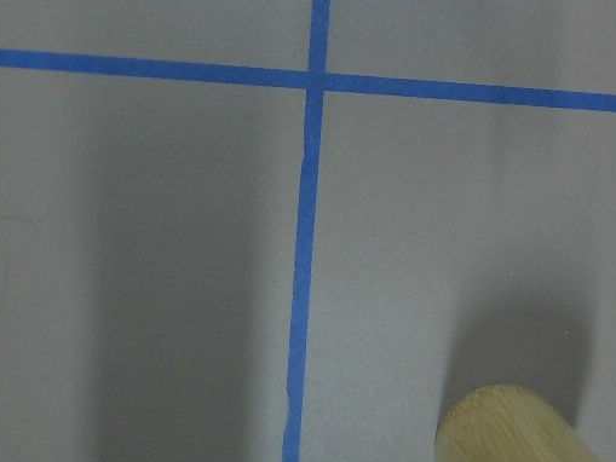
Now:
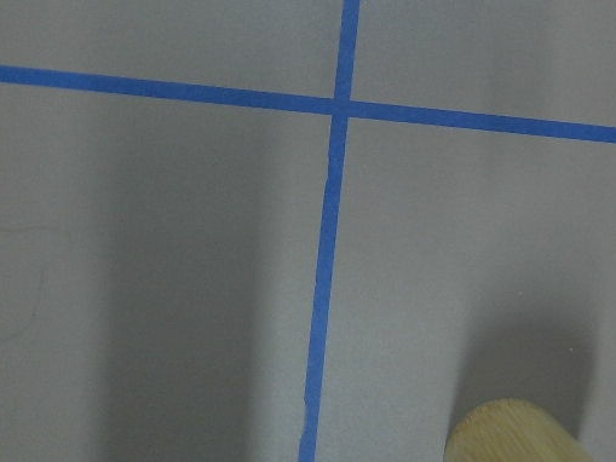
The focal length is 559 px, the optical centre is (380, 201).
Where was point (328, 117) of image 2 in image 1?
[302, 92]
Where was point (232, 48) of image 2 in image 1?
[197, 20]
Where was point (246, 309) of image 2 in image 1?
[222, 297]
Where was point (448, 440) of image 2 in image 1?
[438, 429]
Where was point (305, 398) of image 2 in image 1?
[287, 389]
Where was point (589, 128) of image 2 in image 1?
[583, 96]
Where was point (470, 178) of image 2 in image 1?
[456, 153]
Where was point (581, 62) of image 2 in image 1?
[573, 24]
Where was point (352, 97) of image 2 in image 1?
[327, 69]
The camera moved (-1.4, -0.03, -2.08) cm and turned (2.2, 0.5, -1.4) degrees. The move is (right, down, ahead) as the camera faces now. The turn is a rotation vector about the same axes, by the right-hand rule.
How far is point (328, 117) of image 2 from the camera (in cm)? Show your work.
Match in image 1: (302, 92)
Lens distortion: small
Corrected for the turn = (302, 92) rotated by (-2.2, -0.5, 1.4) degrees = (300, 112)
Parallax in x = 300 - 328 = -28 px
Pixels from centre = 300 - 380 = -80 px
Depth = (focal length * move right - pixels from centre * move ahead) / parallax = (559 * (-1.4) - (-80) * (-2.08)) / (-28) = (-782.6 - 166.4) / (-28) = -949 / (-28) = 33.9 cm
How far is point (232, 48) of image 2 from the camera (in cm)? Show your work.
Match in image 1: (197, 20)
Lens distortion: small
Corrected for the turn = (197, 20) rotated by (-2.2, -0.5, 1.4) degrees = (198, 39)
Parallax in x = 198 - 232 = -34 px
Pixels from centre = 198 - 380 = -182 px
Depth = (focal length * move right - pixels from centre * move ahead) / parallax = (559 * (-1.4) - (-182) * (-2.08)) / (-34) = (-782.6 - 378.56) / (-34) = -1161.16 / (-34) = 34.2 cm
